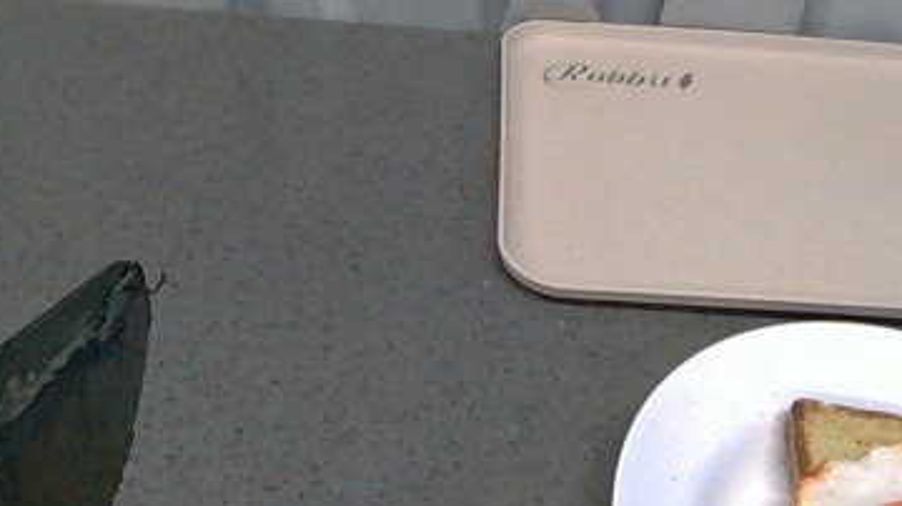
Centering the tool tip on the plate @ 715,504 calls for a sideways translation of 9 cm to the right.
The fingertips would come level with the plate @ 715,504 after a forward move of 18 cm.
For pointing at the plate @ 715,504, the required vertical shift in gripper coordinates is down.
